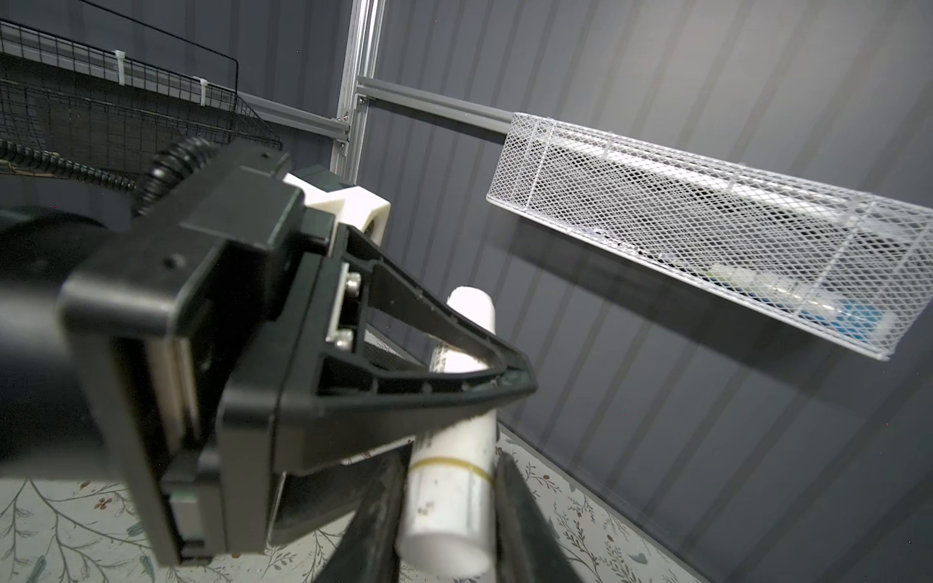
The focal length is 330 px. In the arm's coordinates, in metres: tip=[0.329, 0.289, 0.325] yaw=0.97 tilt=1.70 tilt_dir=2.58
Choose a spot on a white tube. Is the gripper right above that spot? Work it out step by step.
White tube: pixel (455, 485)
Spot straight below the gripper: (446, 471)
Offset right in the image: about 0.000 m
Offset up in the image: about -0.012 m
Image right, in the arm's axes = (cos(yaw), sin(yaw)) = (cos(0.97), sin(0.97)) = (0.565, 0.825)
Image up, in the arm's axes = (-sin(yaw), cos(yaw)) = (-0.825, 0.565)
Move = offset right * image right + offset up * image up = 0.000 * (0.565, 0.825) + (-0.012) * (-0.825, 0.565) = (0.010, -0.007) m
Target = tip + move = (0.329, 0.289) + (0.010, -0.007) = (0.339, 0.282) m
Length of the move = sqrt(0.010^2 + (-0.007)^2) = 0.012 m
Lined up (within 0.02 m)? 0.012 < 0.02, so yes
